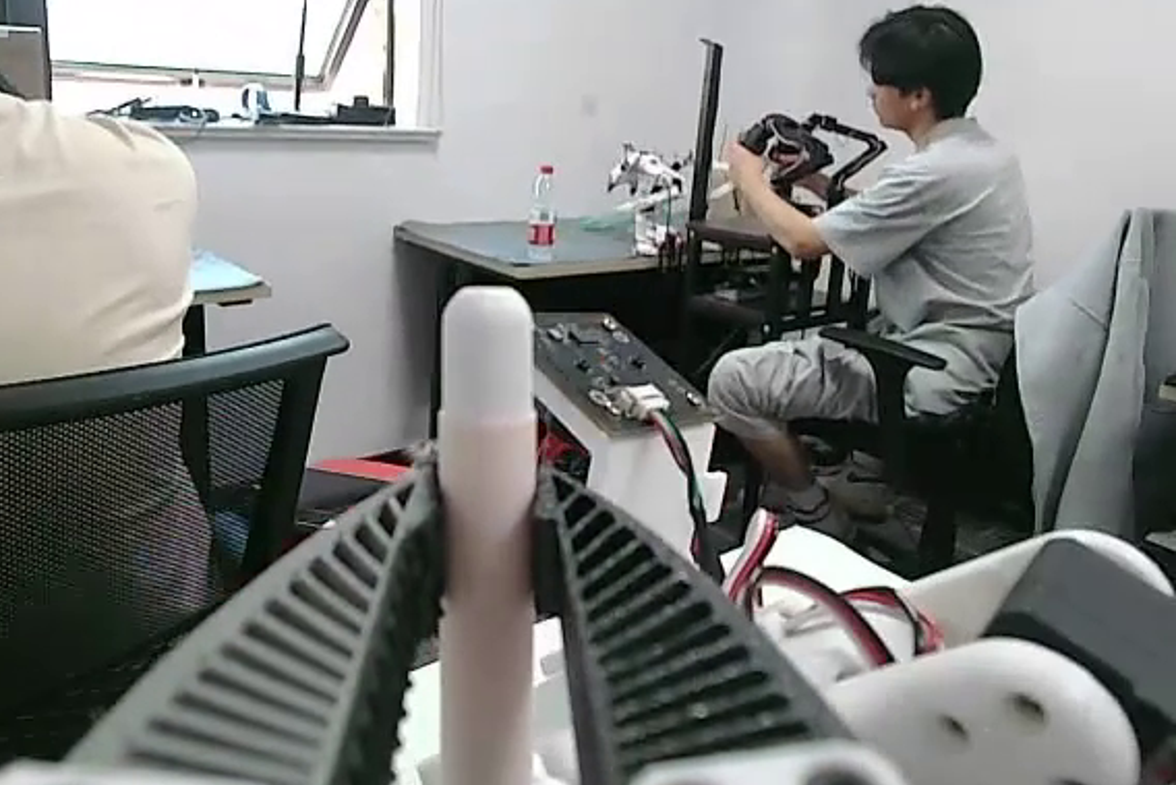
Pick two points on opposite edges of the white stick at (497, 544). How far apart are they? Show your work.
Actual size ≈ 1.1 cm
Endpoints: (445, 545), (528, 544)
Size in the image = √((528 − 445)² + (545 − 544)²) = 83 px
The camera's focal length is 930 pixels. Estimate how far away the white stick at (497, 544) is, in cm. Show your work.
Distance from the camera = focal length × actual size / size in the image = 930 × 1.1 / 83 = 12.3 cm
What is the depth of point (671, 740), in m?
0.082
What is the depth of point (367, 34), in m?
2.391
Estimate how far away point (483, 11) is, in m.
2.484
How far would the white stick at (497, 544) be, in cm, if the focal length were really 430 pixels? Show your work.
Distance from the camera = focal length × actual size / size in the image = 430 × 1.1 / 83 = 5.7 cm
